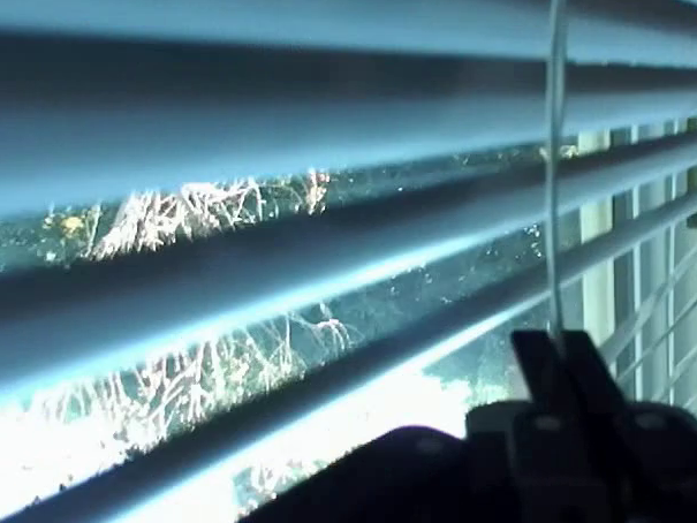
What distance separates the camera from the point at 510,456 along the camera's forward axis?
0.383ft

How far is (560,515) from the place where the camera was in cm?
9.4

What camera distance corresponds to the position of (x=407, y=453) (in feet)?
0.38

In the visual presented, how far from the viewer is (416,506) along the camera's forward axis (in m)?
0.11

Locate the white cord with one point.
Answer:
[557,110]

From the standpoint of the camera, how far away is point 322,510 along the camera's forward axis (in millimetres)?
103

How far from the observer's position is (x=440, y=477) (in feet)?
0.37
